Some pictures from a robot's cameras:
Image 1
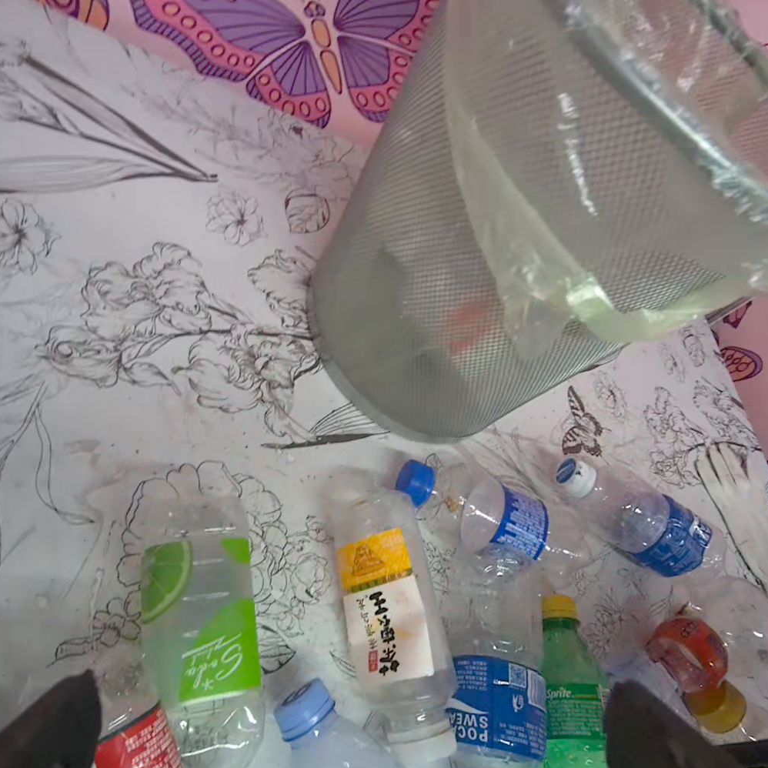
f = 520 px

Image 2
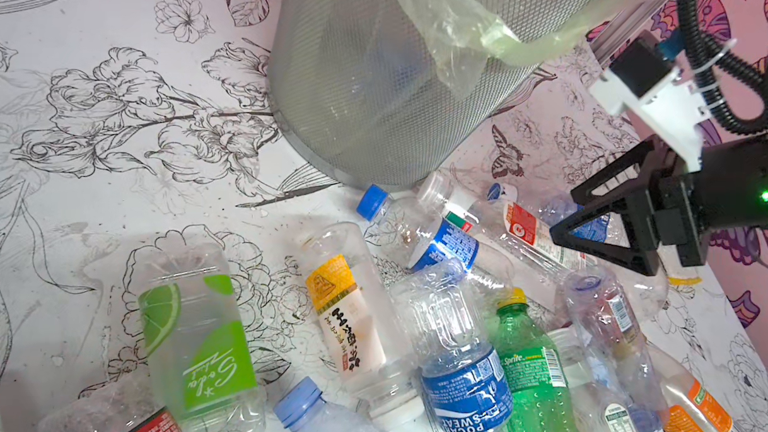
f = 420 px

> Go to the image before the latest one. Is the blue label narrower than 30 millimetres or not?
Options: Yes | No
No
